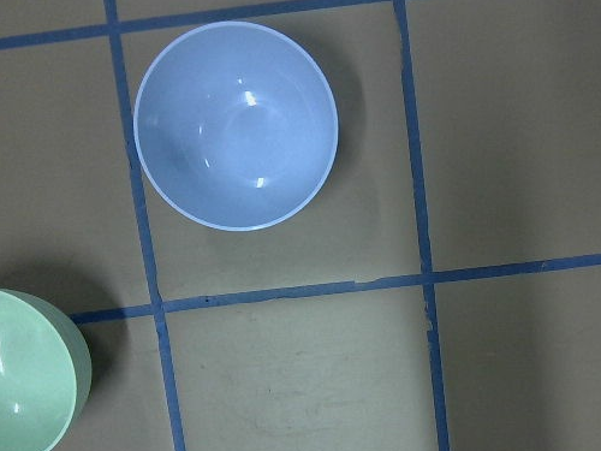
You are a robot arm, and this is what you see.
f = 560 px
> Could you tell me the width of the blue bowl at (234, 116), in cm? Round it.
Around 15 centimeters
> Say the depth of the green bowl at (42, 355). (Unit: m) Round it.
Around 0.50 meters
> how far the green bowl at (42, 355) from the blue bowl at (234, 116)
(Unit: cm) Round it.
Around 28 centimeters
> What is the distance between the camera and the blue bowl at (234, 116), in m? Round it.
Around 0.46 meters
